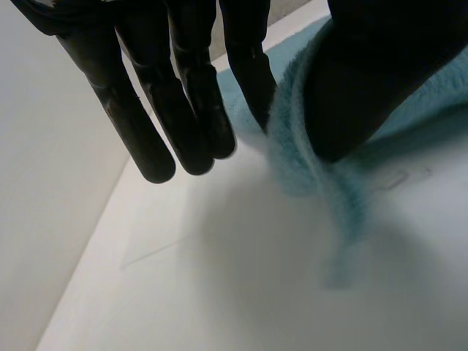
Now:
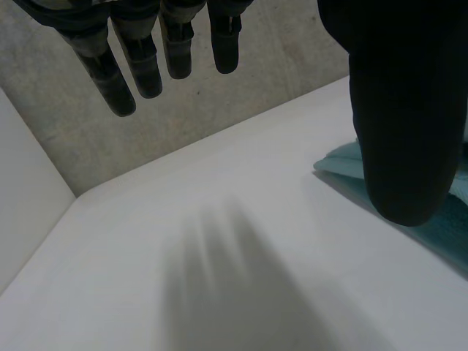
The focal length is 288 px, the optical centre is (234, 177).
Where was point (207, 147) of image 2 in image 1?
[289, 25]
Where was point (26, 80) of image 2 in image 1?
out of view
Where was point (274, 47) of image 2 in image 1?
out of view
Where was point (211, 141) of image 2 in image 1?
[292, 19]
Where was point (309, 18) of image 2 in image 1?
out of view
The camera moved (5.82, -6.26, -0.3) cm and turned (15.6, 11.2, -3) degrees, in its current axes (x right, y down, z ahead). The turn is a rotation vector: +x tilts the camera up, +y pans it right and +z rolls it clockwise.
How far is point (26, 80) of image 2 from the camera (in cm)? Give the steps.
Same point in image 1: out of view, so can't triangulate
Depth by eye ~ 57.2 cm
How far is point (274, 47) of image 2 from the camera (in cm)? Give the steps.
Same point in image 1: out of view, so can't triangulate
Depth by eye ~ 65.0 cm
